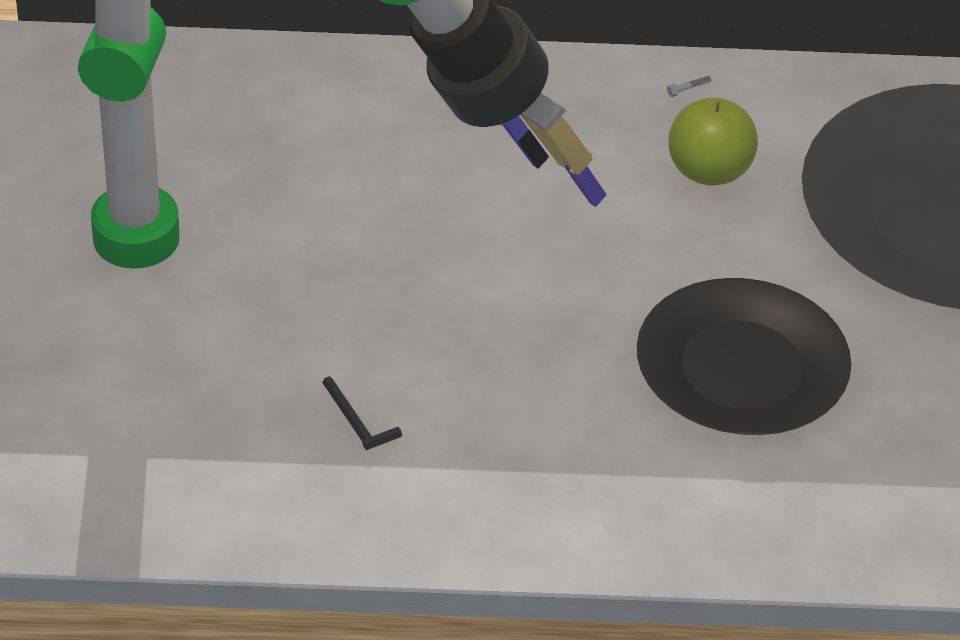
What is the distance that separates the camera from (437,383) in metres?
2.087

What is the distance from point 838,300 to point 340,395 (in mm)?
404

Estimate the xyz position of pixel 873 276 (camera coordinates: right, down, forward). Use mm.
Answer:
(307, -34, 2152)

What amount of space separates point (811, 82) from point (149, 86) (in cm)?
60.0

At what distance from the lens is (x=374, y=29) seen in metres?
2.764

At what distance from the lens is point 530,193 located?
2.234 meters

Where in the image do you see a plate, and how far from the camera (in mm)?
(743, 356), 2112 mm

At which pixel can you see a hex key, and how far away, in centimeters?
[357,421], 204.7 centimeters

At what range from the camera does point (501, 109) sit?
6.267 ft

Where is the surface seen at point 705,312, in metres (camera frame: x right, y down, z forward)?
(0.175, -0.006, 2.136)

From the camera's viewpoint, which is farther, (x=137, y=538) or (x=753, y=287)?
(x=753, y=287)

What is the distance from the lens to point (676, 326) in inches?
83.58

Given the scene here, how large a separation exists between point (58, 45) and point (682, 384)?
63.5 cm

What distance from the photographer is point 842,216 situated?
2211 mm

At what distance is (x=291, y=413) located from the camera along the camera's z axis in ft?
6.760

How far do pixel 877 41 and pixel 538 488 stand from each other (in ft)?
3.015

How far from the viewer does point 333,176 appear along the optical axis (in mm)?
2239

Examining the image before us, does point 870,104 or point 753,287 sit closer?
point 753,287

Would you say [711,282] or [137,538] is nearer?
[137,538]
